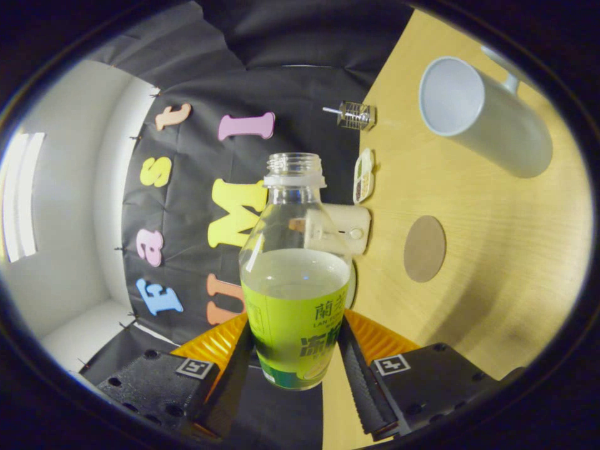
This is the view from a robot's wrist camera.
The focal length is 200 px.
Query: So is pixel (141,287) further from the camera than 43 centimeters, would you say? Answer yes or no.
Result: yes
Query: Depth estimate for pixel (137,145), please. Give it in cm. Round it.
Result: Roughly 86 centimeters.
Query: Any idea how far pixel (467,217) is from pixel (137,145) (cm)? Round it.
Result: They're about 152 centimeters apart.
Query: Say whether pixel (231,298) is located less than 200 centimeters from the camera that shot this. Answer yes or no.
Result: yes
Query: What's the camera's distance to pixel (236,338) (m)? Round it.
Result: Somewhere near 0.09 meters.
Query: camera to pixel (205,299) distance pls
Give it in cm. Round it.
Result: Pixel (205,299) sits about 86 centimeters away.
